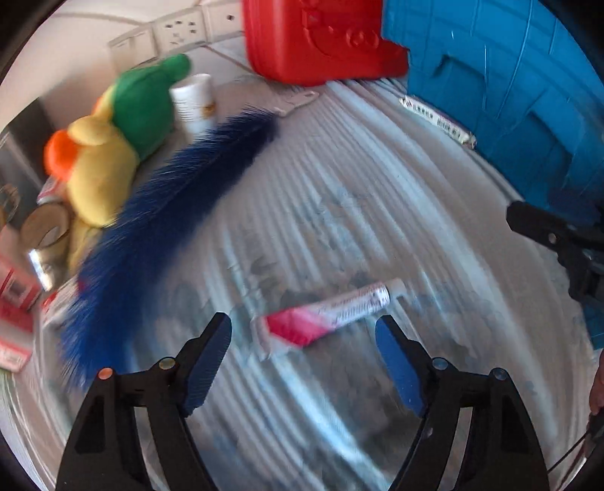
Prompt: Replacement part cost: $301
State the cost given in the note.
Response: $301

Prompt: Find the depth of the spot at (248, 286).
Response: Roughly 140 mm.

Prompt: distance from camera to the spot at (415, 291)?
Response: Roughly 134 mm.

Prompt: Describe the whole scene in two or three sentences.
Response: A pink and white tube lies between two dark gripper fingers on a surface covered with wrinkled, clear plastic. To the left are a fluffy dark blue strip, a yellow, green and orange soft toy, and several small containers. A red plastic object and a blue plastic bin or crate stand at the back, near a power outlet on the wall.

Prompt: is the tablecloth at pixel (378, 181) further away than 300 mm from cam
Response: Nope.

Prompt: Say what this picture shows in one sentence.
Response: A two-fingered gripper is poised over a small pink and white tube on a surface covered in wrinkled clear plastic, with assorted objects around it.

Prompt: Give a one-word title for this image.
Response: Gripper

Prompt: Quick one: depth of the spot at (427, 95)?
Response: Roughly 219 mm.

